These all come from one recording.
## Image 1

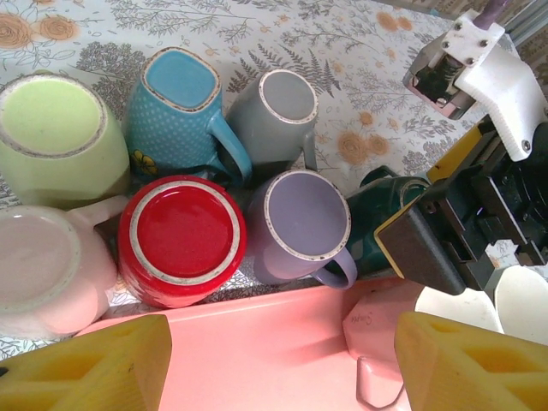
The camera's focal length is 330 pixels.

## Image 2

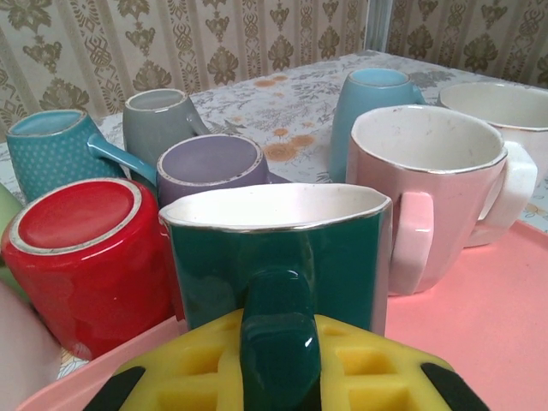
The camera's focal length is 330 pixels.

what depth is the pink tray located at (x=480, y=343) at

Approx. 204 millimeters

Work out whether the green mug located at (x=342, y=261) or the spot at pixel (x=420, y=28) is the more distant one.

The spot at pixel (x=420, y=28)

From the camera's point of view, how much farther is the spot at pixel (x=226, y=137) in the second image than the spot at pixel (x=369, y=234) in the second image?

Approx. 161 millimeters

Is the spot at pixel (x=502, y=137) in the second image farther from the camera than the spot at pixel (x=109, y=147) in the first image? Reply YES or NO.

NO

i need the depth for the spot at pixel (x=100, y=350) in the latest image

Approx. 201 millimeters

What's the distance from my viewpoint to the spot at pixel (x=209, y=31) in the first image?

Approx. 387 millimeters

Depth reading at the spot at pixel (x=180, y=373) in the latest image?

Approx. 68 millimeters

